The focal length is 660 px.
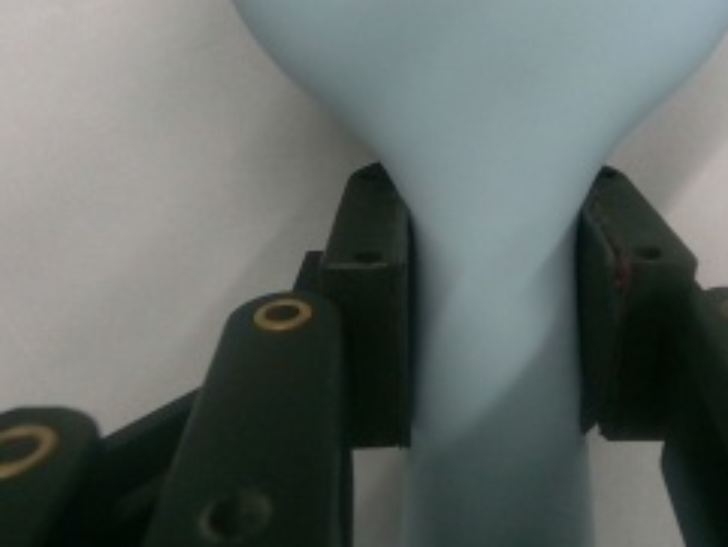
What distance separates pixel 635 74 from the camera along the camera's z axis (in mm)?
72

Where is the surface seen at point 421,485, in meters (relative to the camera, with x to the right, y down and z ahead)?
(0.008, 0.028, 0.087)

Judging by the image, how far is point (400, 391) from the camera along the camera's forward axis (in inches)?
3.16

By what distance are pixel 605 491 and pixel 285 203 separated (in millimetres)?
71

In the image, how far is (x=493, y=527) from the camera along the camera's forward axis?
0.079 meters

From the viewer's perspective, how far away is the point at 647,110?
0.251 feet

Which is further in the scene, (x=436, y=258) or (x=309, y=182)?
(x=309, y=182)

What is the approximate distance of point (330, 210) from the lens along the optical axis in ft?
0.363

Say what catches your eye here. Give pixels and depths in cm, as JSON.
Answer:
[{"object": "light blue hairbrush", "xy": [487, 61], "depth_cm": 7.2}]

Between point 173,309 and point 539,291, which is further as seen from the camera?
point 173,309

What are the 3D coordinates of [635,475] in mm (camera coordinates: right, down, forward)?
(44, 33, 103)

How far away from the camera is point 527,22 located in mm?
70

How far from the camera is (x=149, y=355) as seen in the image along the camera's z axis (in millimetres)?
112

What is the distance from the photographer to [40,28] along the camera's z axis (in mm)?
117

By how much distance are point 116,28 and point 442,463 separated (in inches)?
3.53

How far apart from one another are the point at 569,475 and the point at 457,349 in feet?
0.070

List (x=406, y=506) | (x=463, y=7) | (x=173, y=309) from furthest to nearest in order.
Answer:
(x=173, y=309) > (x=406, y=506) > (x=463, y=7)

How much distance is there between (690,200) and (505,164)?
0.048 metres
